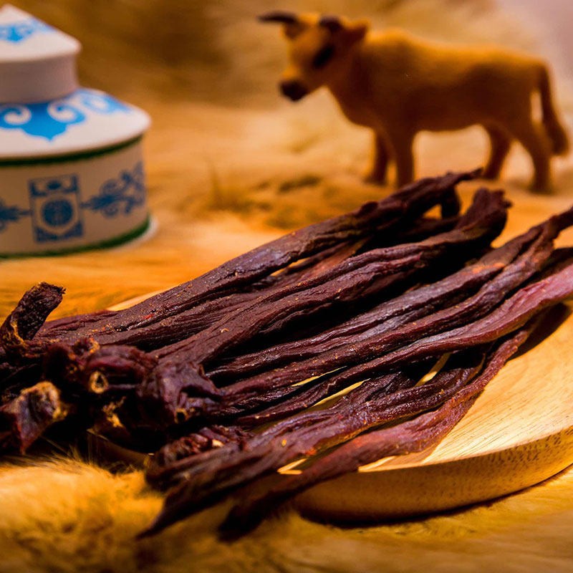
Point (401,331) sits 47 centimeters from the camera.
The direct distance between point (357,428) and point (3,48) works out to 24 centimeters.
Given the cow figurine and point (136,420), the farther one from the lens is the cow figurine.
